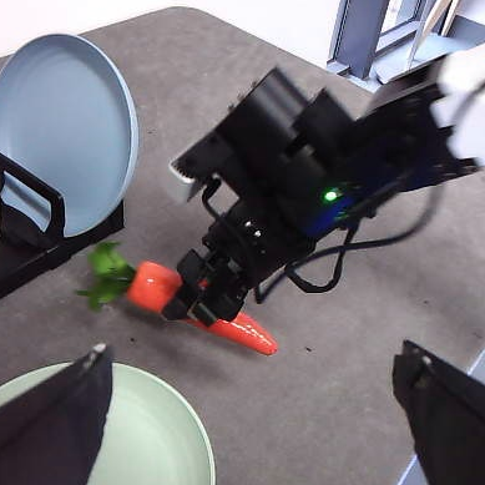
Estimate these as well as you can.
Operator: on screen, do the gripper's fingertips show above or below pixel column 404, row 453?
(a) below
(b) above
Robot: (b) above
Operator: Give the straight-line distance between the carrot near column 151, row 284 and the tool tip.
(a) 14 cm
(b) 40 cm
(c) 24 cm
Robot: (b) 40 cm
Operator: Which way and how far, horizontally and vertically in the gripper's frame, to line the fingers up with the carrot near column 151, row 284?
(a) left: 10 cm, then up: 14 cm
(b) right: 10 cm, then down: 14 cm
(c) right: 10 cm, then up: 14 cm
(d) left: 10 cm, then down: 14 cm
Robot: (d) left: 10 cm, then down: 14 cm
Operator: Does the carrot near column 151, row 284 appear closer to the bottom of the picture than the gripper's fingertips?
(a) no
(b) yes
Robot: (a) no
